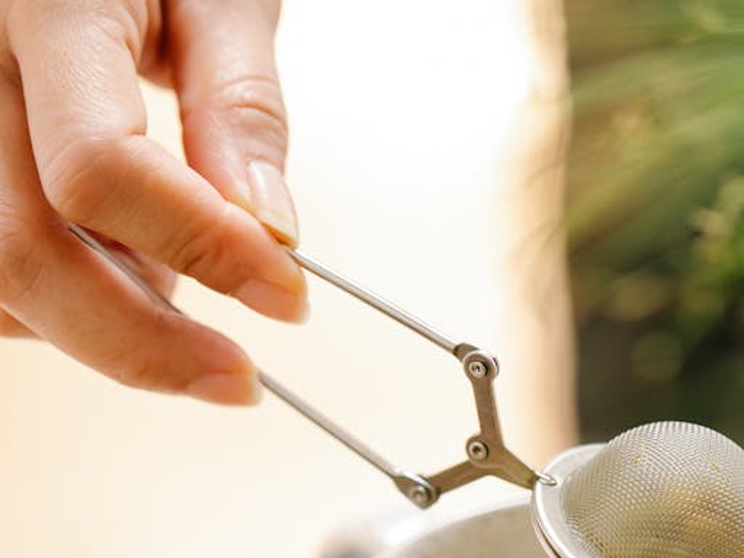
For a two-finger grasp, how wide is the metal arm of infuser seen at (468, 358)? I need it in millimeters. A rough figure will do. Say it as you would aloud. Answer: Twenty-six millimetres
How far off is the mesh strainer ball seen at (664, 539) from whoever took this picture? I need it in millimeters. A rough figure will do. Say it as you would aloud. Answer: Five hundred millimetres
Estimate the camera's range to the metal arm of infuser seen at (468, 358). I need it in millimeters. A rough figure will do. Say it as you would aloud. Answer: Four hundred ninety millimetres
